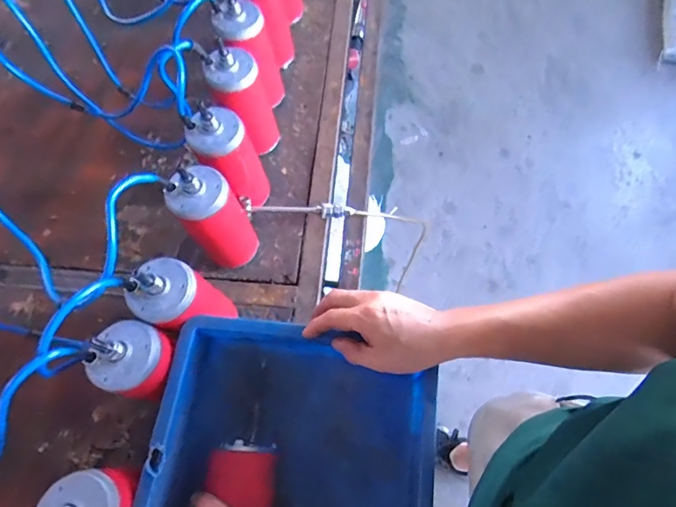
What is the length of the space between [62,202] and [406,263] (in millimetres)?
1030

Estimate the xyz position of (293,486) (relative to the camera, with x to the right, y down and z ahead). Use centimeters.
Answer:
(-5.0, 27.0, 50.0)

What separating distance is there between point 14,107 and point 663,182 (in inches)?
75.26

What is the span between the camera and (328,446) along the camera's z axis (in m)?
0.511

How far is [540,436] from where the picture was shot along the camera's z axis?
457 mm

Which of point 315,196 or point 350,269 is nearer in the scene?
point 350,269

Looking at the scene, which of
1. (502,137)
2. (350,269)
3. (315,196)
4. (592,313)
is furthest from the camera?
(502,137)

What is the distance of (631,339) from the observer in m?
0.373

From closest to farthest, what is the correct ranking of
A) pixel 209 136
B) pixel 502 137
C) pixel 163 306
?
1. pixel 163 306
2. pixel 209 136
3. pixel 502 137

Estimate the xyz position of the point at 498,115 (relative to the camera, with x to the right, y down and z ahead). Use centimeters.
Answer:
(65.0, -56.0, 165.7)

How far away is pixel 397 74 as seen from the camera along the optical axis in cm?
173.6

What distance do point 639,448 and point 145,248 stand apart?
683 mm

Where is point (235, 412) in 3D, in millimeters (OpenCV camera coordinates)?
(-128, 204, 561)

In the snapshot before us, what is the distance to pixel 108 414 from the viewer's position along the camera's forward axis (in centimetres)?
61.6

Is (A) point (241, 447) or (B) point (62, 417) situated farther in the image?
(B) point (62, 417)

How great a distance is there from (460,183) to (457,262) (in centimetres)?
30.2

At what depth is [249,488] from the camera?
0.487 metres

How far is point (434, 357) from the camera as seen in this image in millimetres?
430

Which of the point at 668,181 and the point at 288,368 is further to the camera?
the point at 668,181

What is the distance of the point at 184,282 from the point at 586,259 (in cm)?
143.8

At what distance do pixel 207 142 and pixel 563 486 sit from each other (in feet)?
1.762

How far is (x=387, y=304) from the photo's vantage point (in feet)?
1.457

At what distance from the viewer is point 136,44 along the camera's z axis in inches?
33.93
